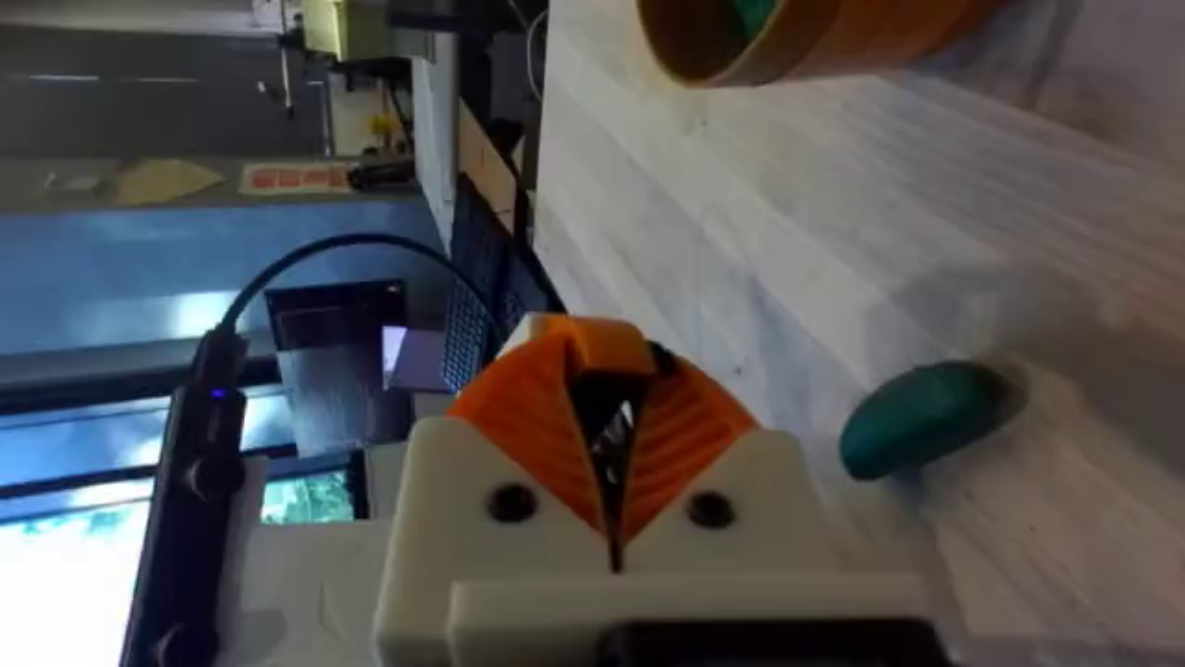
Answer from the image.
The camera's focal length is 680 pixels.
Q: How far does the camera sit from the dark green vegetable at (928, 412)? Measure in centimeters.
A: Looks like 25.0cm.
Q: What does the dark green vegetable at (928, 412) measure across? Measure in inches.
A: About 1.3in.
